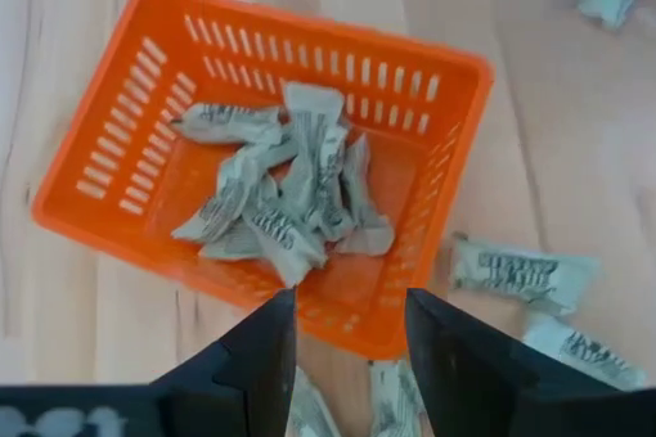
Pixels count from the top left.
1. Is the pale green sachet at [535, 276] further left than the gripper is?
no
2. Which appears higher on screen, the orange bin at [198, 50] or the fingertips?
the orange bin at [198, 50]
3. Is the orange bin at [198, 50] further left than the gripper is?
yes
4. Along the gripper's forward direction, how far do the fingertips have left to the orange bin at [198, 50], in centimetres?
12.4 cm
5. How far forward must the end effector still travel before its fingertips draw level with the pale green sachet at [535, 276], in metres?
0.064 m
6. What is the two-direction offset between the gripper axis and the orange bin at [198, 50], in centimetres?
left: 6.8 cm; up: 7.1 cm
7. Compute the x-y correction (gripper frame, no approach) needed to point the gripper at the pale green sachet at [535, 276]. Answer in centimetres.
right: 8.3 cm; down: 2.2 cm
